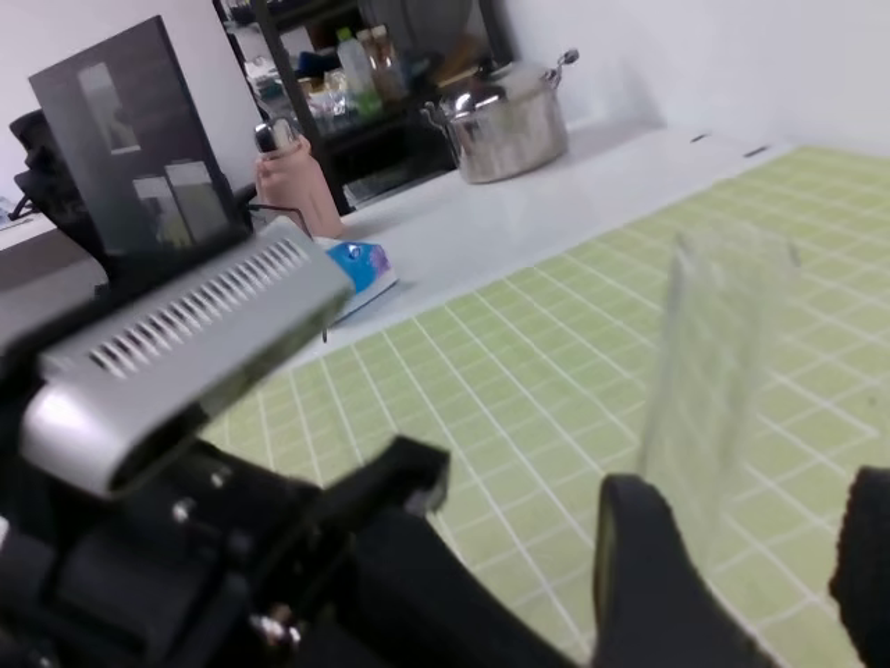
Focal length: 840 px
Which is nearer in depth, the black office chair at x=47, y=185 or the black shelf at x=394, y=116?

the black shelf

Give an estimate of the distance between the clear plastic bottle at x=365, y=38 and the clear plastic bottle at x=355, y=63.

~56 millimetres

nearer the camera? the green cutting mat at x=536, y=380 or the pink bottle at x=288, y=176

the green cutting mat

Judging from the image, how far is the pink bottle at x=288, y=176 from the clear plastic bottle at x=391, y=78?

~641 millimetres

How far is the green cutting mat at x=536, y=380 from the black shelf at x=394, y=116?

~1233 millimetres

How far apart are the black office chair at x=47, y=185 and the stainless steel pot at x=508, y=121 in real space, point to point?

~1623 millimetres

